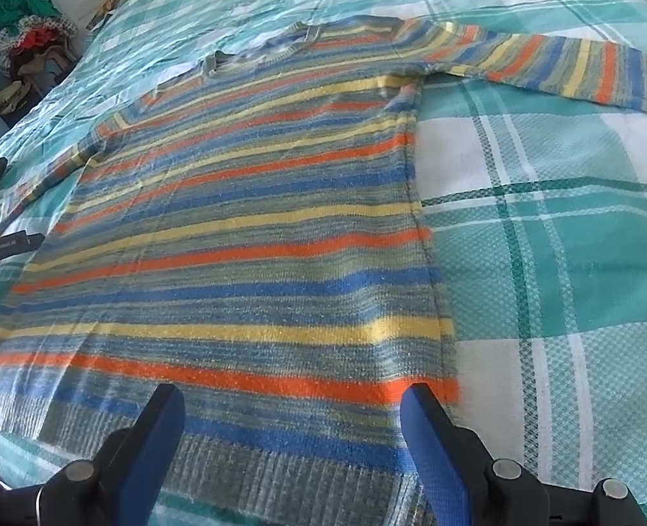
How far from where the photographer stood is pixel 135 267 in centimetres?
24.3

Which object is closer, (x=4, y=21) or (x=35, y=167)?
(x=35, y=167)

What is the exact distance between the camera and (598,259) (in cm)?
15.6

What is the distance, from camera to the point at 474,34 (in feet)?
1.15

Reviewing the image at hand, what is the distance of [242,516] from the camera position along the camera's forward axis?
133mm

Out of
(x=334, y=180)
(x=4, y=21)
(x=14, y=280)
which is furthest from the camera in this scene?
(x=4, y=21)

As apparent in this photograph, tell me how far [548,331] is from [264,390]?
12.2cm

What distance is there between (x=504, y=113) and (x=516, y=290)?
151 mm

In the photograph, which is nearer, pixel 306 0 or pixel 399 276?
pixel 399 276

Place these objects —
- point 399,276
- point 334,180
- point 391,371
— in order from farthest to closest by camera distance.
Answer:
point 334,180
point 399,276
point 391,371

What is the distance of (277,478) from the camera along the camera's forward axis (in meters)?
0.14

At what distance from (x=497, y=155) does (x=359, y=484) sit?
0.20m

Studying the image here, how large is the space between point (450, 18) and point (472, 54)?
0.12m

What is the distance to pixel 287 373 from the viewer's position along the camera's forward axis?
6.49 inches

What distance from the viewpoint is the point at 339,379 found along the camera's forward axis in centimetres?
15.7

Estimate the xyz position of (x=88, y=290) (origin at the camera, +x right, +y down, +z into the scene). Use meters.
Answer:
(-0.164, 0.018, 0.246)

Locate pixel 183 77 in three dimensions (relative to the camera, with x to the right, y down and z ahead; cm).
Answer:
(-19.3, -26.8, 50.3)

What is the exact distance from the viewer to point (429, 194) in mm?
215

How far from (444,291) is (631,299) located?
3.54 inches

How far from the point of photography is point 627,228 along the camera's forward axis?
0.16 metres

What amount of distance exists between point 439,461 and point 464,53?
0.36m

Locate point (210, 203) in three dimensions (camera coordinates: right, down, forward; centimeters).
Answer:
(-7.6, -4.1, 26.3)
